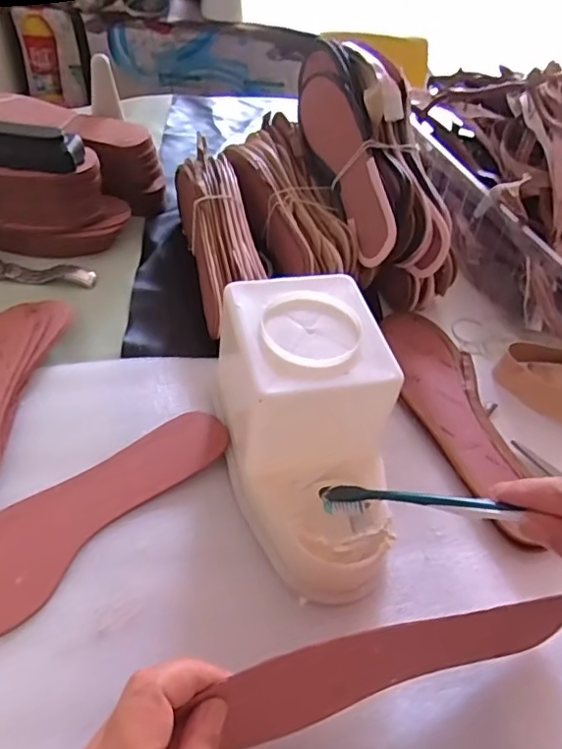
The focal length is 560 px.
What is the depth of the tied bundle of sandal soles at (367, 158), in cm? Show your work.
Edges: (329, 40), (420, 310)
Actual span ≈ 29.1 cm
Apparent span = sqrt((420 - 329)^2 + (310 - 40)^2) = 285 px
Distance from the camera = focal length * actual span / apparent span = 560 * 29.1 / 285 = 57.2 cm
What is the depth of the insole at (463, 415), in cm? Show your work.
Edges: (396, 313), (486, 496)
Actual span ≈ 17.4 cm
Apparent span = sqrt((486 - 396)^2 + (496 - 313)^2) = 204 px
Distance from the camera = focal length * actual span / apparent span = 560 * 17.4 / 204 = 47.8 cm
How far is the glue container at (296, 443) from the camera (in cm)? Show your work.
Edges: (313, 276), (313, 603)
Actual span ≈ 22.1 cm
Apparent span = 603 - 276 = 327 px
Distance from the camera = focal length * actual span / apparent span = 560 * 22.1 / 327 = 37.8 cm
